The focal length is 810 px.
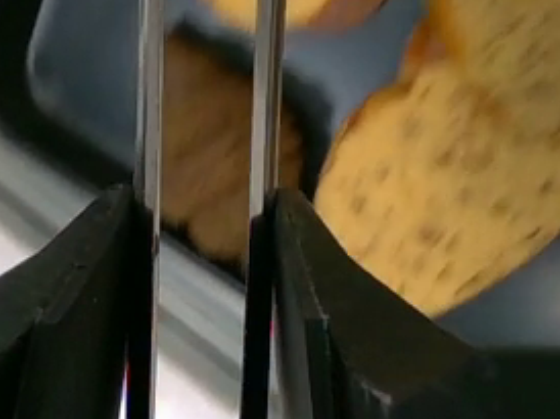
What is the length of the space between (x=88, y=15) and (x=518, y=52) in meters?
0.203

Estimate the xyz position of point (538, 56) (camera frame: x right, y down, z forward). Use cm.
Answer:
(8.4, -5.0, 26.0)

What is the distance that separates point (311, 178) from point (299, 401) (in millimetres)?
265

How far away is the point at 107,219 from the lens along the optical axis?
0.404 feet

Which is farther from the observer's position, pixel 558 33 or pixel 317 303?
pixel 558 33

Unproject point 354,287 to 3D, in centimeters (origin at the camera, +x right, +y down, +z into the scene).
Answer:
(0.9, 0.9, 9.8)

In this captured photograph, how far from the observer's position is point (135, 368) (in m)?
0.137

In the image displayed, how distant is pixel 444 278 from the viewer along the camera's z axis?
1.042 ft

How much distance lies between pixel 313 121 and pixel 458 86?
0.073 m

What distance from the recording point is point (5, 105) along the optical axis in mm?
383

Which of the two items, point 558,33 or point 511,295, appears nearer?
point 558,33

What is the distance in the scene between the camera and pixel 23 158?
41.7 centimetres

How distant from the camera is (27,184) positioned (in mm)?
423

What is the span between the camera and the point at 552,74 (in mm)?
264

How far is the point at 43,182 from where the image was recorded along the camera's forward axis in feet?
1.373

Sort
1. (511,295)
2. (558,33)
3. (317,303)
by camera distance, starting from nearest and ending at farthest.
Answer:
(317,303) < (558,33) < (511,295)

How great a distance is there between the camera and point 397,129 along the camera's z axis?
0.997 ft

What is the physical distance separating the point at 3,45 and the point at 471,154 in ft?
0.740

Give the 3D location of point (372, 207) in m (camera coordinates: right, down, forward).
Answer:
(0.036, -0.002, 0.319)

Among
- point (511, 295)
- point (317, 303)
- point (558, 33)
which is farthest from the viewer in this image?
point (511, 295)

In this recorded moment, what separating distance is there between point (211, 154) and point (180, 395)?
15.6 centimetres
